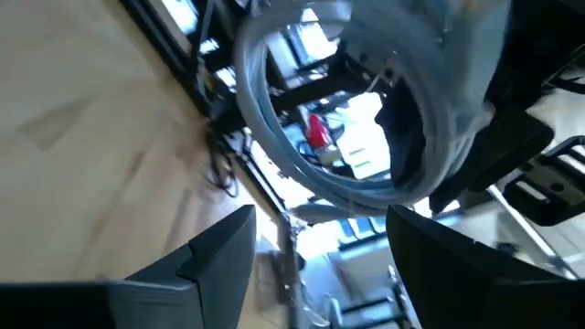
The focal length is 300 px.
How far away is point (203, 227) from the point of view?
0.518m

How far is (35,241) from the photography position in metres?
0.263

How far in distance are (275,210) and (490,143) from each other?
76.8cm

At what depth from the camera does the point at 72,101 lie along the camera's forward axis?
1.170 feet

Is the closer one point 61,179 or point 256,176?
point 61,179

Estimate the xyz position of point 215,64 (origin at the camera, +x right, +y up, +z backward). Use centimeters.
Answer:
(-25.4, 30.9, -90.0)

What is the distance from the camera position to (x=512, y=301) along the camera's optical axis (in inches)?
2.08

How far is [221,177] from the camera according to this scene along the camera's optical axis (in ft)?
2.143

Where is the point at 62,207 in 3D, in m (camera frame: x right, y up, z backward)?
(-0.240, -0.043, -0.297)

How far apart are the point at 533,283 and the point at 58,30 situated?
516 mm

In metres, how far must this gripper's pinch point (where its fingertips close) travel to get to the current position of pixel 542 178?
0.157

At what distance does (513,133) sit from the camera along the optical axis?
0.162 m

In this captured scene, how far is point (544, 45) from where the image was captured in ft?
0.531

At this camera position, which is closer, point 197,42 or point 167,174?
point 167,174

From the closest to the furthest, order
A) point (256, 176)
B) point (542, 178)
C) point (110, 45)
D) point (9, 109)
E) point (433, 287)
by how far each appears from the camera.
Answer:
1. point (433, 287)
2. point (542, 178)
3. point (9, 109)
4. point (110, 45)
5. point (256, 176)

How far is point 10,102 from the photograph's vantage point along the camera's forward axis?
0.288 m

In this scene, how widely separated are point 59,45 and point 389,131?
0.423 metres

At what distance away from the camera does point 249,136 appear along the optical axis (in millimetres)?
837

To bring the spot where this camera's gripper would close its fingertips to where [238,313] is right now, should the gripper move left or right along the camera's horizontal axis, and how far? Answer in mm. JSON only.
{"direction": "left", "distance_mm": 28}

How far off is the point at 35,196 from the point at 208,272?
0.316m

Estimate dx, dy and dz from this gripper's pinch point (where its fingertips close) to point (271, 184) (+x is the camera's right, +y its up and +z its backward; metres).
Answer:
(-0.092, -0.038, -0.798)

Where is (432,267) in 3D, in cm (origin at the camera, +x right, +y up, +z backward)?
(3.5, -2.7, -7.7)

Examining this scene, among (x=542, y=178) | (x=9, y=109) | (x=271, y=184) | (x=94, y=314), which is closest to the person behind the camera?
(x=94, y=314)

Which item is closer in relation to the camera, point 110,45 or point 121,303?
point 121,303

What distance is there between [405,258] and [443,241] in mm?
20

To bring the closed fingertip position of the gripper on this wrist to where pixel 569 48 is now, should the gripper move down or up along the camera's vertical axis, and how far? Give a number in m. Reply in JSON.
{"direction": "up", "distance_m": 0.080}

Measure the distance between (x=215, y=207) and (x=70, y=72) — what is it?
315 millimetres
